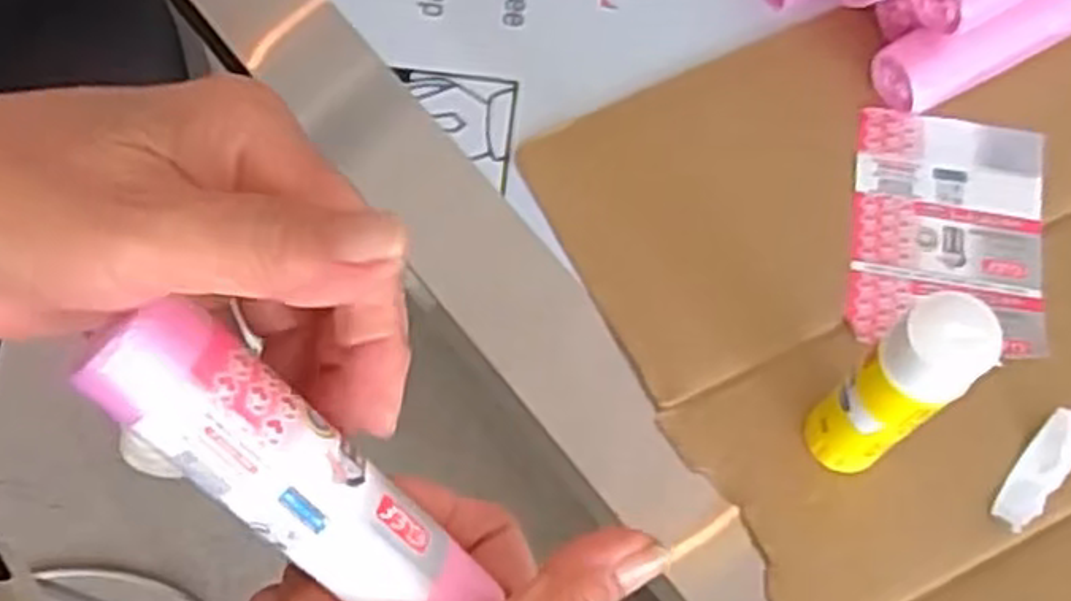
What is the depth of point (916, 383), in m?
0.342
